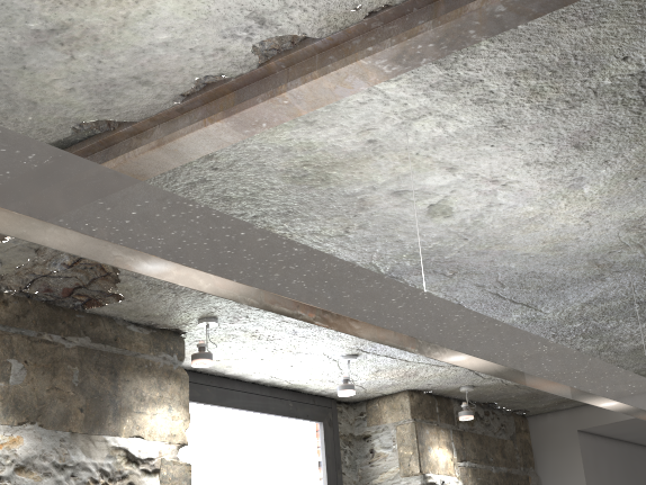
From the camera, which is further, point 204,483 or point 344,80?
point 204,483

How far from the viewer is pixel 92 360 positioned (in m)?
3.37

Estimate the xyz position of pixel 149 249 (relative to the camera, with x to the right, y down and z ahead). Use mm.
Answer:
(-250, 9, 1464)

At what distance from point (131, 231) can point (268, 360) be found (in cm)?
283

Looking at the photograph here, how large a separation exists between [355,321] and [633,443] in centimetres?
523

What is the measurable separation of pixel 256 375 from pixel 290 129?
2.35 meters

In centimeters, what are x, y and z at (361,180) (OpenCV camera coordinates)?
(10, -16, 256)

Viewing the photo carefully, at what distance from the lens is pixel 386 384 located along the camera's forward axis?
4852 mm

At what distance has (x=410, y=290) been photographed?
6.75 feet

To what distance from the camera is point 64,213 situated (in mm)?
1352

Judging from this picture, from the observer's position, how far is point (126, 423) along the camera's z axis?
11.2ft

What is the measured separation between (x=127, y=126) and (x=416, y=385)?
9.94 ft

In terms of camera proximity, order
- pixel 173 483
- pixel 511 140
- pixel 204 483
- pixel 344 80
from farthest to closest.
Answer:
pixel 204 483 → pixel 173 483 → pixel 511 140 → pixel 344 80

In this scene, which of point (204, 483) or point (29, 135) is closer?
point (29, 135)

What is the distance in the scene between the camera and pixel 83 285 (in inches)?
126

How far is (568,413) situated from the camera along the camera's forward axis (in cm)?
589

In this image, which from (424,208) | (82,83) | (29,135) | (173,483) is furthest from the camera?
(173,483)

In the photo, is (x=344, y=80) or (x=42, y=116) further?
(x=42, y=116)

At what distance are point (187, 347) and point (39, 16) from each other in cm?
227

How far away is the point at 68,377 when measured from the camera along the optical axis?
10.7 ft

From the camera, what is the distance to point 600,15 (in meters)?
1.90

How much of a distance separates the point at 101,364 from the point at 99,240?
208 centimetres

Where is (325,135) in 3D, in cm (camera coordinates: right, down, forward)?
(1, -25, 230)
